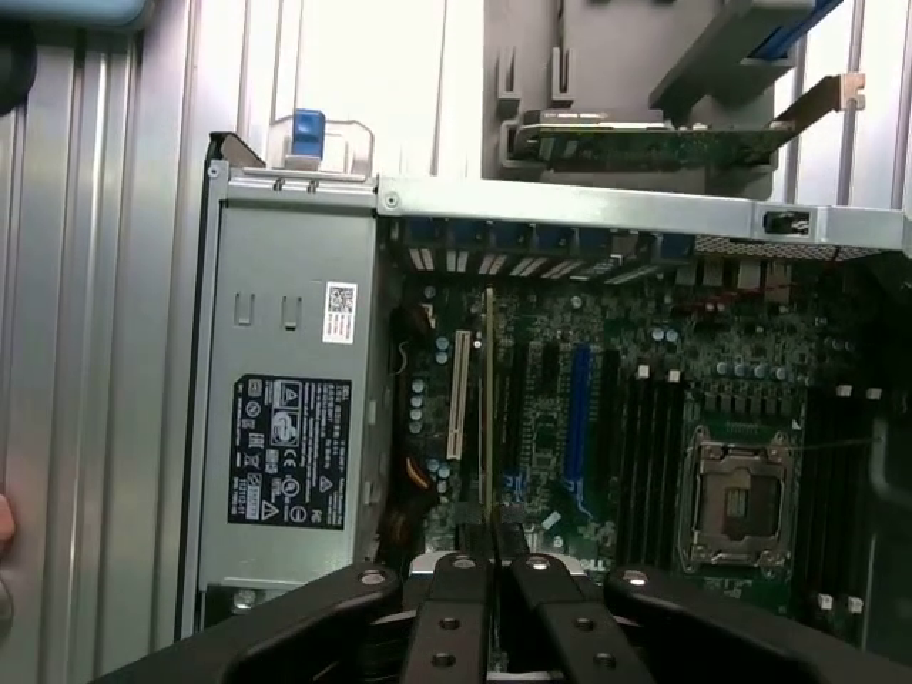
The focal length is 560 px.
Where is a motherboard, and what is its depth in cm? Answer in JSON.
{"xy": [644, 423], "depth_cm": 38.2}
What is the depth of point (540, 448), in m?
0.384
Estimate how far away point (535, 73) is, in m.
0.392
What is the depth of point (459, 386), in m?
0.370
